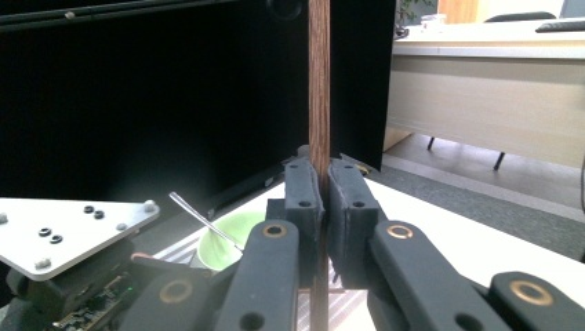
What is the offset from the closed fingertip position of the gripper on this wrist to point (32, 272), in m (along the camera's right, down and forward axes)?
(-0.118, 0.039, 0.013)

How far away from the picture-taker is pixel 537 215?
4.464 feet

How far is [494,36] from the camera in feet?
4.351

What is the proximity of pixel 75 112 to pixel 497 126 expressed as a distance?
68.51 inches

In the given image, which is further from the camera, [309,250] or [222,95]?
[222,95]

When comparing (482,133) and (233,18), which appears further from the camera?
(482,133)

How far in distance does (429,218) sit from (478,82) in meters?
1.170

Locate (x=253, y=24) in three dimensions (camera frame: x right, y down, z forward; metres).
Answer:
(-0.182, -0.660, 1.406)

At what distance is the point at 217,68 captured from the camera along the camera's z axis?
134.6 cm

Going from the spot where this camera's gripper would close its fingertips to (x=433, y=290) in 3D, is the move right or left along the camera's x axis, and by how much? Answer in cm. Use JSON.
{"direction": "right", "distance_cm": 1.6}

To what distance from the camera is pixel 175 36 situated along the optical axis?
119.1cm

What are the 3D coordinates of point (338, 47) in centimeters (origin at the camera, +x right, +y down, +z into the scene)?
(23.1, -57.3, 147.0)

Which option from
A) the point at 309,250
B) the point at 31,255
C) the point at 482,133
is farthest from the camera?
the point at 482,133

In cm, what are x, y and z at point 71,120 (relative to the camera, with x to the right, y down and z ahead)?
(-76.9, -15.2, 103.7)

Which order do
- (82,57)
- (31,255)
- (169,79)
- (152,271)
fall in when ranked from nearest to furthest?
(31,255) → (152,271) → (82,57) → (169,79)

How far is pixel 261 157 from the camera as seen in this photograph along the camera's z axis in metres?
1.685

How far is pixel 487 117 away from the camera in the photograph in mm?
1392

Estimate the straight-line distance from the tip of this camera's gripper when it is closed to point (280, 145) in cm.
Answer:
164.3

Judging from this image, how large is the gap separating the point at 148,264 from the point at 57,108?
3.605 ft

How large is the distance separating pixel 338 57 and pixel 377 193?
1098 mm

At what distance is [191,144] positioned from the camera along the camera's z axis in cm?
136.9

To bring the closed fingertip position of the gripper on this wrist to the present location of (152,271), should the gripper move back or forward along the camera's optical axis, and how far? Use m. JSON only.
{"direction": "forward", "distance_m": 0.077}

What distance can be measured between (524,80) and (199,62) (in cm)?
135.7

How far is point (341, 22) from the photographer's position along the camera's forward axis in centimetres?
140.0

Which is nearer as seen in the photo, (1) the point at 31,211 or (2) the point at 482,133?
(1) the point at 31,211

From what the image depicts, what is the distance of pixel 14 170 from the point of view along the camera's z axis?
0.976 metres

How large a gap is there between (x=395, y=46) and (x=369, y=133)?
505mm
